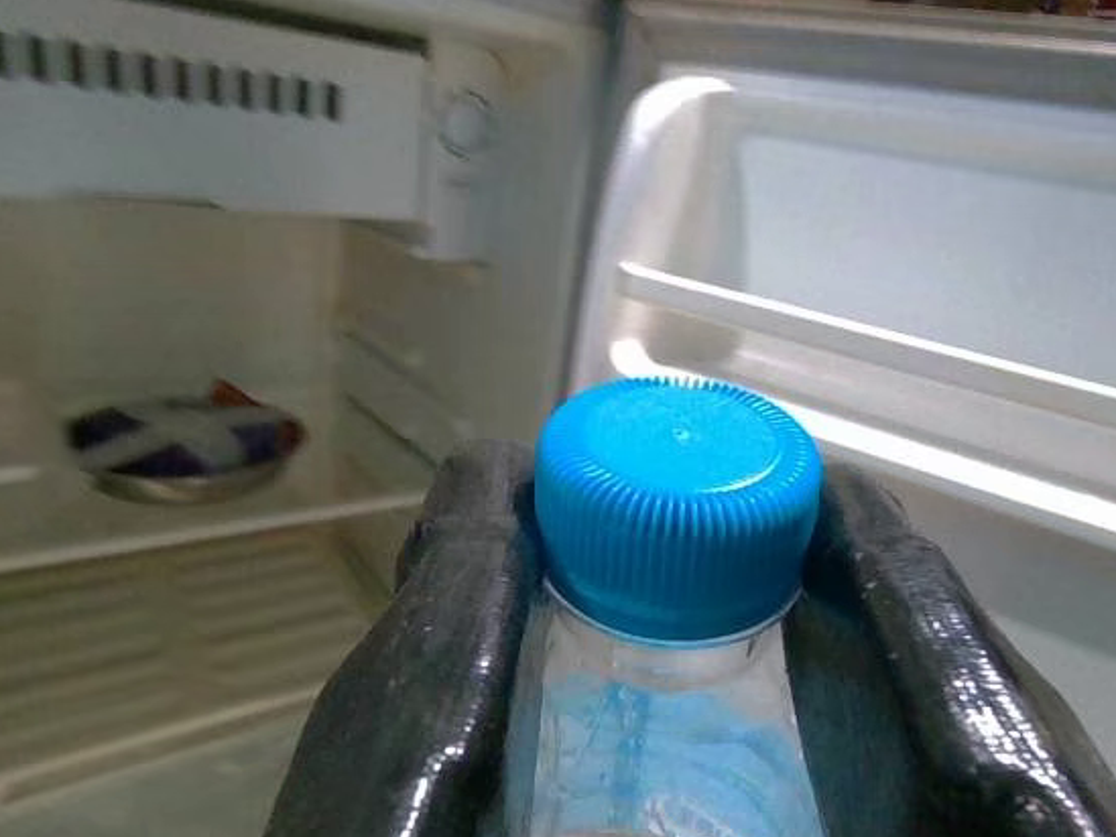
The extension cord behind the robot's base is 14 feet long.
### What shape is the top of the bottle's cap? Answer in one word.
Round

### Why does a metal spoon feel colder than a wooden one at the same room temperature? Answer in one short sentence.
Metal conducts heat away from your hand faster than wood does.

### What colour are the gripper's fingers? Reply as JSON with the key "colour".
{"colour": "black"}

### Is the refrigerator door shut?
No, it's open.

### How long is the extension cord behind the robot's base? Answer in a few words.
14 feet

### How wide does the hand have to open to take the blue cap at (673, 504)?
About 0.028m.

